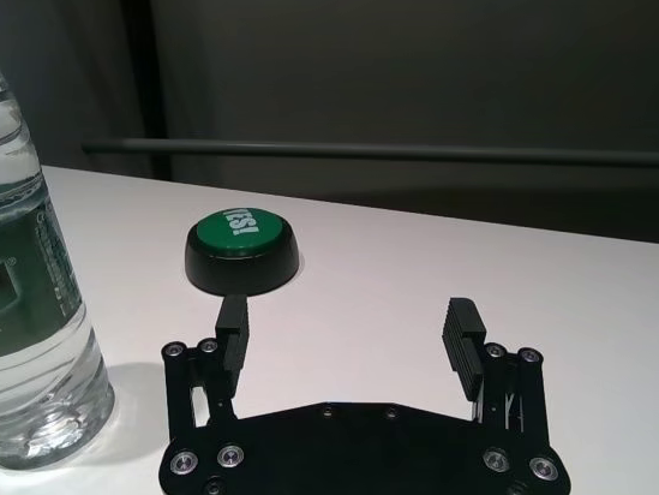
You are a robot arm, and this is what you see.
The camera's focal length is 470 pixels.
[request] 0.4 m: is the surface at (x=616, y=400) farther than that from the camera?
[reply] Nope.
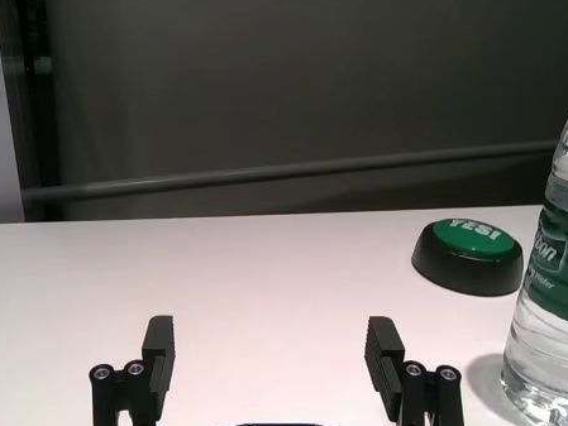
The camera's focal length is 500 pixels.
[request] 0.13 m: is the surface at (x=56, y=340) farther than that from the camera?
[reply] Yep.
